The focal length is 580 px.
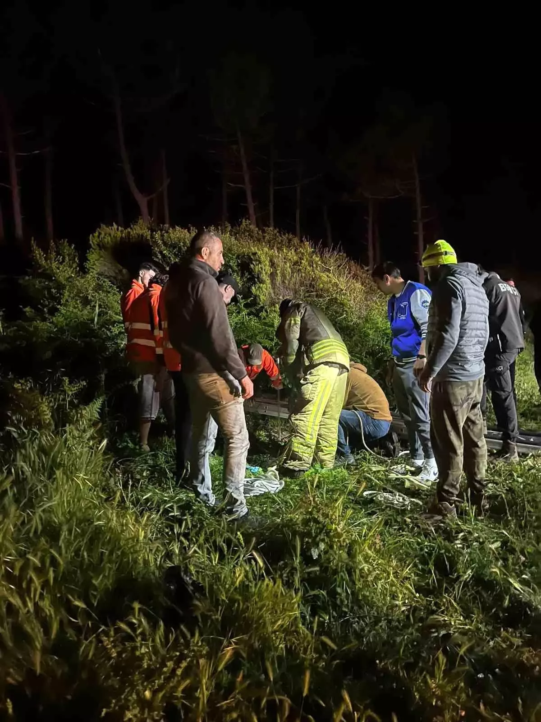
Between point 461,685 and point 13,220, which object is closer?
point 461,685

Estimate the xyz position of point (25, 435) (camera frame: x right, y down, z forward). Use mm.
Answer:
(-1882, 573, 4434)

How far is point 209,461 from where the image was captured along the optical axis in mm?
5207

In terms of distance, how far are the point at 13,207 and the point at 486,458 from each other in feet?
55.9

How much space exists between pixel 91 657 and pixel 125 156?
1634 cm

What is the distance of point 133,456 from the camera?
5.14 meters

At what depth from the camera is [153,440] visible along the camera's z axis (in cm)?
579

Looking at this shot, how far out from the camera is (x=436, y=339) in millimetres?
3643

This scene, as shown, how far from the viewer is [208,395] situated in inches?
152

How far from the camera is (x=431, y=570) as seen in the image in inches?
130

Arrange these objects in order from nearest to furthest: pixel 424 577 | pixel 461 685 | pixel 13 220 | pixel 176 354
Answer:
pixel 461 685
pixel 424 577
pixel 176 354
pixel 13 220

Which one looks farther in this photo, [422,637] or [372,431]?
[372,431]

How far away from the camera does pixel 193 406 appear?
13.0 ft

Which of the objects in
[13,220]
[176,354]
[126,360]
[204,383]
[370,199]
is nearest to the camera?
[204,383]

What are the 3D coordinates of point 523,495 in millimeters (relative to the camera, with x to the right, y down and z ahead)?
(1820, 964, 4148)

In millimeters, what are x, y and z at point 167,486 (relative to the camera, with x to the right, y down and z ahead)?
(-789, 961, 4418)

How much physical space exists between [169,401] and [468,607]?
3517 mm

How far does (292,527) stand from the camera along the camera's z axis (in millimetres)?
3281

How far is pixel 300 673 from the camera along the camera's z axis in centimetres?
242

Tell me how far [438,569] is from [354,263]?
9111 mm

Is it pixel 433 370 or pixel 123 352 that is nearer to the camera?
pixel 433 370

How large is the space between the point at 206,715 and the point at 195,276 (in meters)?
2.48

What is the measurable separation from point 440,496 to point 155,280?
3.78 m
